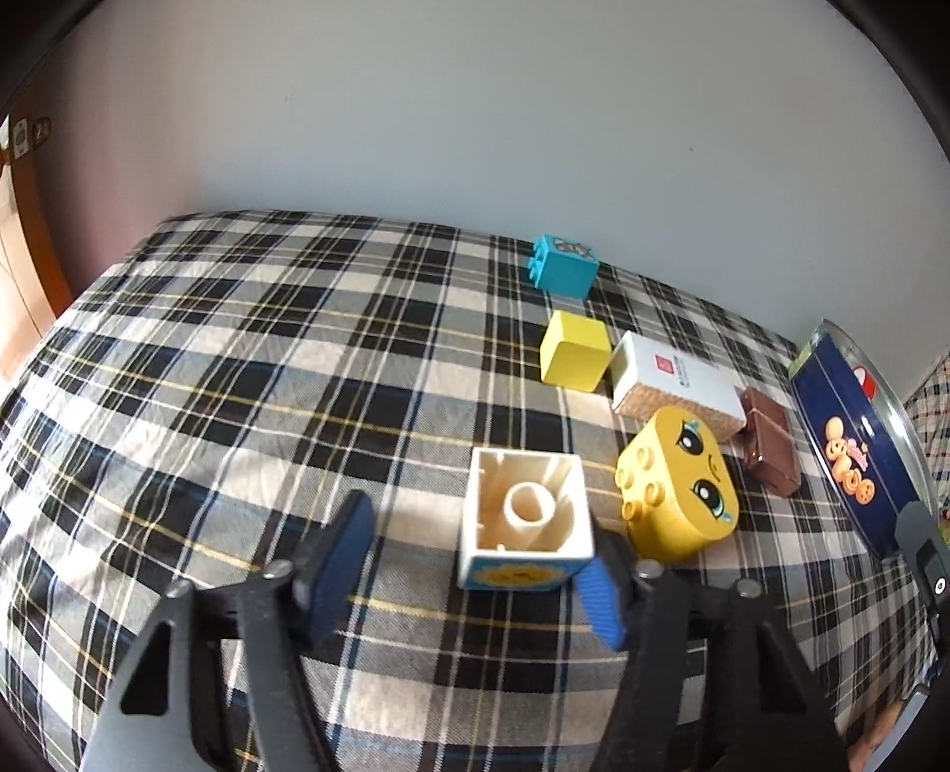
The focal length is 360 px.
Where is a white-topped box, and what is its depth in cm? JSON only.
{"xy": [651, 373], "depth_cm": 15.9}
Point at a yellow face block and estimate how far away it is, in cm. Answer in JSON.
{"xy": [681, 502], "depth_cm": 10.7}
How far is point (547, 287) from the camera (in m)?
0.23
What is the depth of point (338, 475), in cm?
12.8
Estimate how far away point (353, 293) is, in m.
0.20
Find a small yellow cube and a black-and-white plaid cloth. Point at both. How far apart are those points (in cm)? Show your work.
Small yellow cube: at (575, 347), depth: about 15.9 cm
Black-and-white plaid cloth: at (262, 366), depth: about 15.4 cm
Offset in the image plane: about 14.8 cm
Depth offset = 15.9 - 15.4 = 0.5 cm
Distance = sqrt(offset in the image plane^2 + depth offset^2) = sqrt(14.8^2 + 0.5^2) = 14.8 cm
